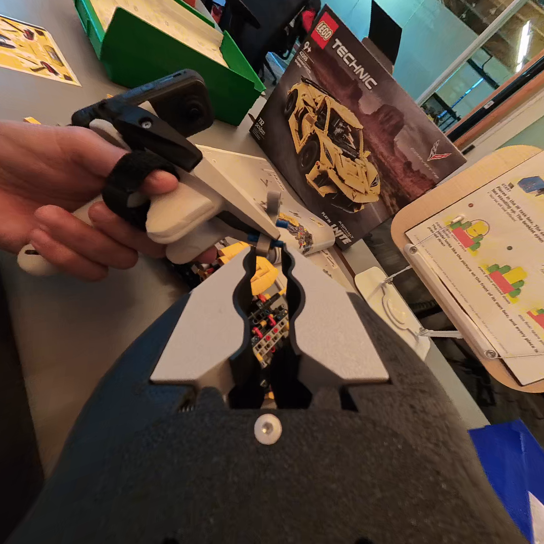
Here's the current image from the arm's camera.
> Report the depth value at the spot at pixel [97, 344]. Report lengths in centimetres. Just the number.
19
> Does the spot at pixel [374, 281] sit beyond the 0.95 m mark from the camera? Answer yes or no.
no
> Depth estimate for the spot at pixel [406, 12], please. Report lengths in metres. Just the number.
3.07
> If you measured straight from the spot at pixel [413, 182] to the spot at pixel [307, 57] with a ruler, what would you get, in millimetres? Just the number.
324
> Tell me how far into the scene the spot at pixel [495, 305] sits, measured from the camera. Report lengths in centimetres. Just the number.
36
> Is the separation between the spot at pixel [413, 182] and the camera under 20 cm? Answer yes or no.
no
